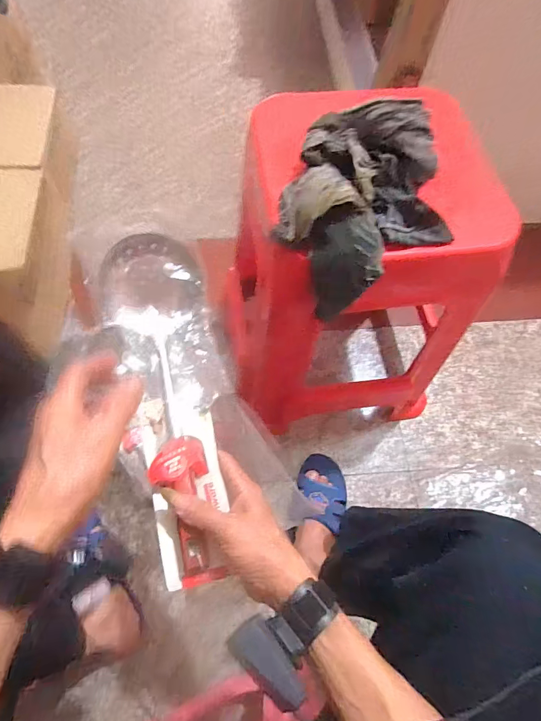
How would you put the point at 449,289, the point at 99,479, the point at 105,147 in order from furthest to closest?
the point at 105,147, the point at 449,289, the point at 99,479

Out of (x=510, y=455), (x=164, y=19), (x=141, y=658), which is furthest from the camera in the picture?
(x=164, y=19)

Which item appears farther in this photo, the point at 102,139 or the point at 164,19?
the point at 164,19

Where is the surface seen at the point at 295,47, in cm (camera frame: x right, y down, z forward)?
(8.3, -103.5, 132.0)

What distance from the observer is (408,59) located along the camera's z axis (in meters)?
0.845

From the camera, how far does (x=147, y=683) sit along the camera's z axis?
0.663 metres

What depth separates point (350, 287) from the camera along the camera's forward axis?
1.458 ft

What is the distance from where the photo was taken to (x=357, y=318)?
0.942 m

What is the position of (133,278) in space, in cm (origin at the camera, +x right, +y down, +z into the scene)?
(-16.0, -9.6, 46.6)

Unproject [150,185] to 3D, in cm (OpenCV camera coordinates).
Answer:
(-33.4, -48.8, 111.2)

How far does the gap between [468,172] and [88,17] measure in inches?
62.71

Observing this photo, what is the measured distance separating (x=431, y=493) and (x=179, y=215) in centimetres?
90.7

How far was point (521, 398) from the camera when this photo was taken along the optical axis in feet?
2.943

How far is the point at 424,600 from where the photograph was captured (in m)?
0.408

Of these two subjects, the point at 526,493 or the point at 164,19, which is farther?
the point at 164,19

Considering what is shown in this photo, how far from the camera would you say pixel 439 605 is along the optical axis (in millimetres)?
398

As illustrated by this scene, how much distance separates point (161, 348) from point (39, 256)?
48.8cm

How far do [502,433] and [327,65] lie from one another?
121.3cm

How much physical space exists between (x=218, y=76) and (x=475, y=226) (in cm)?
119.3

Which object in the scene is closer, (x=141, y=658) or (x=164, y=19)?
(x=141, y=658)

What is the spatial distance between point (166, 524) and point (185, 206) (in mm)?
906

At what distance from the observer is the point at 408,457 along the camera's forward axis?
828 mm

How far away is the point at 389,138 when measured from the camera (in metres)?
0.431
